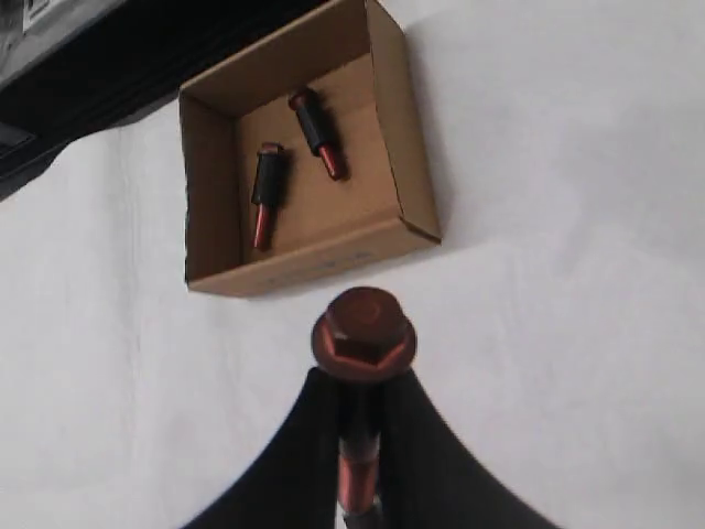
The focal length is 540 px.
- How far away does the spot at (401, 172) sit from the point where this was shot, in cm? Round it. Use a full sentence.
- The distance between the camera and the spot at (401, 172) comes out to 28 centimeters.
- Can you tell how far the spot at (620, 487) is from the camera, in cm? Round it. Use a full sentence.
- The photo places the spot at (620, 487) at a depth of 24 centimeters.
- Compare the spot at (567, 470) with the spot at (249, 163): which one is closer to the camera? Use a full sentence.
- Of the two, the spot at (567, 470) and the spot at (249, 163), the one nearest the camera is the spot at (567, 470).
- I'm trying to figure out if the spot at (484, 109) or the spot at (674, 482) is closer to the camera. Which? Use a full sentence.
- The nearer to the camera, of the spot at (484, 109) and the spot at (674, 482), is the spot at (674, 482).
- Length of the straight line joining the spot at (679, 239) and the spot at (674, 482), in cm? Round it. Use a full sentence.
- The actual distance between the spot at (679, 239) and the spot at (674, 482) is close to 11 centimeters.
